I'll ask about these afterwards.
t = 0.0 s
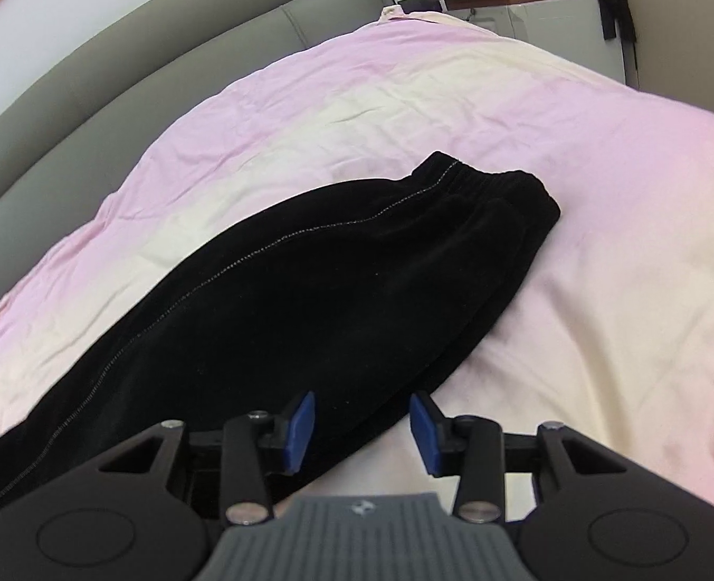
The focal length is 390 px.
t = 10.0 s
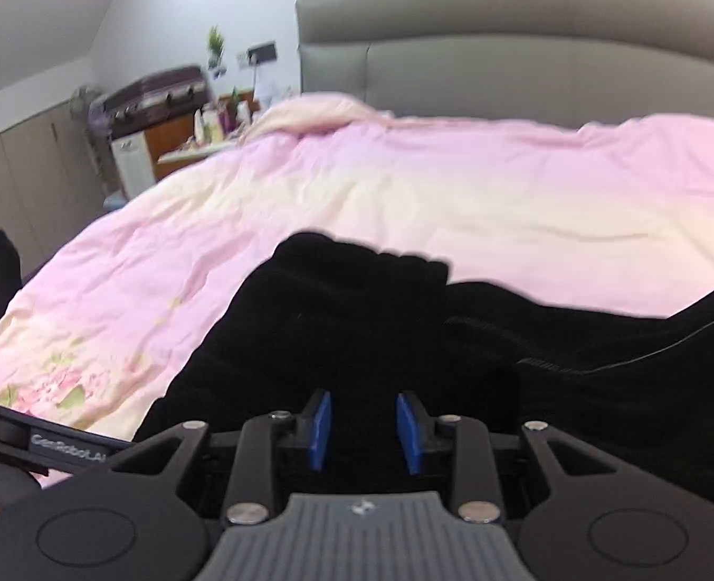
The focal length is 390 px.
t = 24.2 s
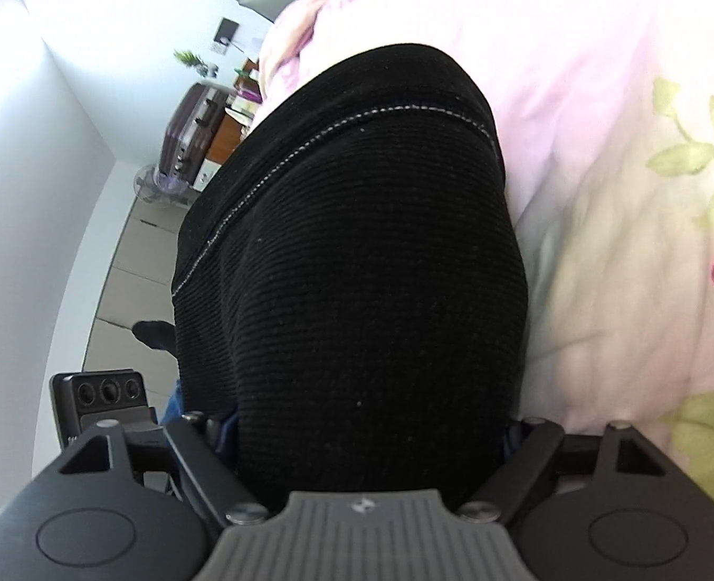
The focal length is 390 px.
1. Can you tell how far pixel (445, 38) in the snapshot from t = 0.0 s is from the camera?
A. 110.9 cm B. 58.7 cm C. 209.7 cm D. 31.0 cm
B
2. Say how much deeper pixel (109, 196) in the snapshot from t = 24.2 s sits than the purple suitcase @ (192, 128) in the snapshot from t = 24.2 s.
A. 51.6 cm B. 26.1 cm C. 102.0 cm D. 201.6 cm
C
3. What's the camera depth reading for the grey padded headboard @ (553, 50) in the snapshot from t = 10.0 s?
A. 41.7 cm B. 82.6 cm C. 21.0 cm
B
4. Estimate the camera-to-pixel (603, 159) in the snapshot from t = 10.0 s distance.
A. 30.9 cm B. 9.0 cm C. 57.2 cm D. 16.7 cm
C
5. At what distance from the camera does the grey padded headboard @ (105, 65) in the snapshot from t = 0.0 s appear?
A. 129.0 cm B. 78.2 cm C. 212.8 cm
B
